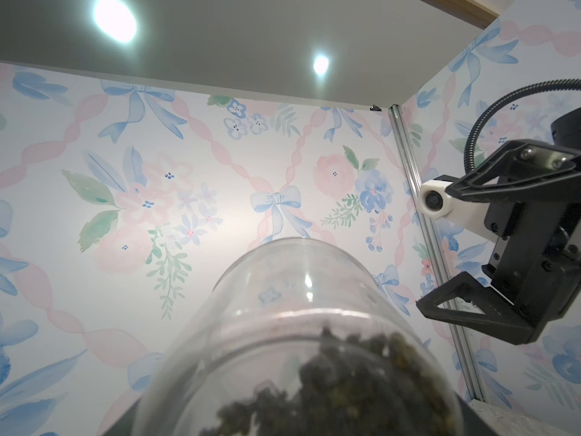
farther from camera (the spot at pixel <441, 289> vs the spot at pixel <142, 215>): spot at pixel <142, 215>
farther from camera (the spot at pixel <43, 261> vs the spot at pixel <546, 125>): spot at pixel <546, 125>
farther from camera (the spot at pixel <365, 119> vs the spot at pixel <193, 292>): spot at pixel <365, 119>
the spot at pixel <142, 215> to the spot at pixel <546, 125> dist (cm): 91
depth reading for the spot at pixel <423, 126> (cm): 80
distance the spot at pixel <423, 126> to the spot at pixel <441, 289> (cm): 76
